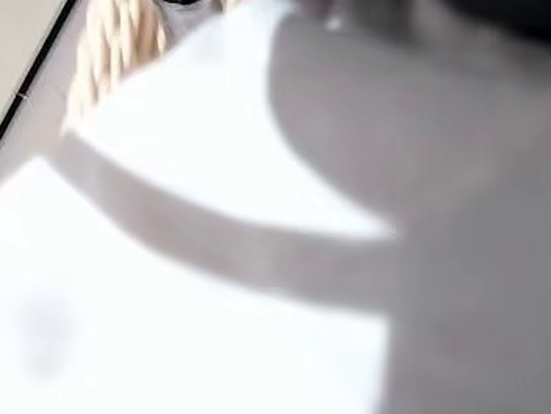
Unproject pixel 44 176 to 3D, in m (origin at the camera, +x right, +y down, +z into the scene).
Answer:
(-0.041, -0.005, 0.091)

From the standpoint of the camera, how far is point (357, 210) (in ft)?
0.269

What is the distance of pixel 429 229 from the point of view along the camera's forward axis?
0.259ft

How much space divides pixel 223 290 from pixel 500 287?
0.045 meters

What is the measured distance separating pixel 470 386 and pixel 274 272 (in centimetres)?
3.5

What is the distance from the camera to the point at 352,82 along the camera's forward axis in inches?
3.25

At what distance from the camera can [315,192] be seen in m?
0.084

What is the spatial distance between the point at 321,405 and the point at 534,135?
2.12 inches

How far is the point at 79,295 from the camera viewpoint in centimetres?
8.4

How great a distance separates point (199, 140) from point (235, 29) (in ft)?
0.066

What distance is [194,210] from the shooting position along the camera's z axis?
8.8cm

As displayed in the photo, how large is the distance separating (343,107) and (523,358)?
4.8cm

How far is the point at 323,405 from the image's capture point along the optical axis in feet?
0.237

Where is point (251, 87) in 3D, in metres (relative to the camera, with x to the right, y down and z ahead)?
(-0.004, -0.021, 0.087)

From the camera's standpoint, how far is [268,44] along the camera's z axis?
0.283 ft

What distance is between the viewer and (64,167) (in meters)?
0.091

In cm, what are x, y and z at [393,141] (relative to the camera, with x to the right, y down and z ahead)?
(2.0, -1.1, 8.1)

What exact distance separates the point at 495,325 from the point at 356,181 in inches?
1.24
